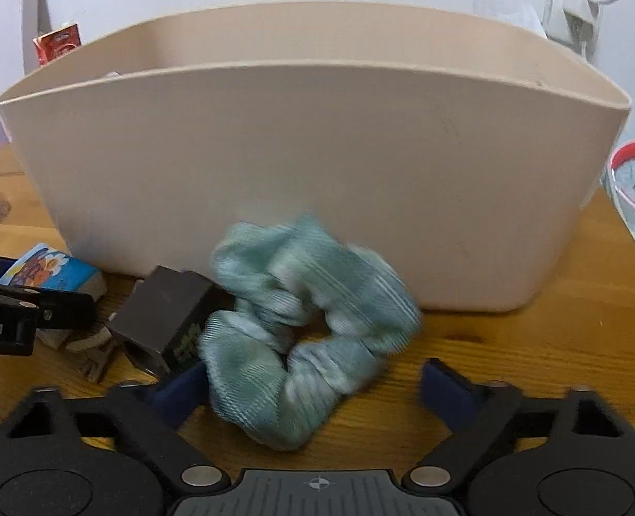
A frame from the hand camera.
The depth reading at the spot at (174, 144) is 4.6 in.
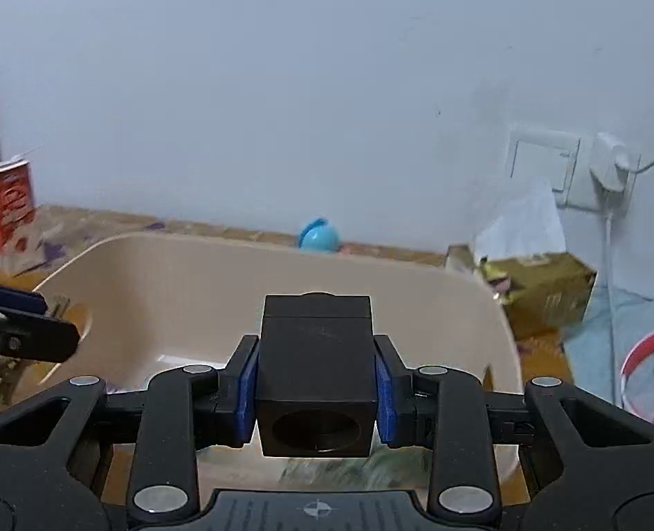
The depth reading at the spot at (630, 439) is 2.8 in.
